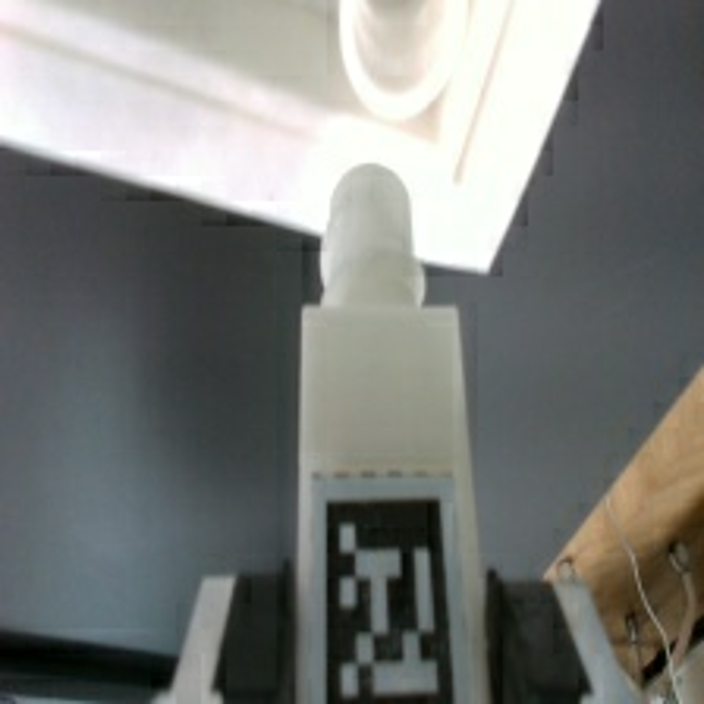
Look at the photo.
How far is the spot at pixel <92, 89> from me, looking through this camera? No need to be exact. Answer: 5 inches
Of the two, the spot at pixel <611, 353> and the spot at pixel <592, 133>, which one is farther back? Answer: The spot at pixel <611, 353>
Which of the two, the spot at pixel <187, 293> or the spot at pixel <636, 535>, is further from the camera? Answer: The spot at pixel <636, 535>
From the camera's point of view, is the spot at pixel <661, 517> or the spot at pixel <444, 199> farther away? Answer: The spot at pixel <661, 517>
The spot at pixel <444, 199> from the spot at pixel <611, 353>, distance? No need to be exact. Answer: 5 inches
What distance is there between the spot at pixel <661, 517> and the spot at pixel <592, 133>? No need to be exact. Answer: 83 inches
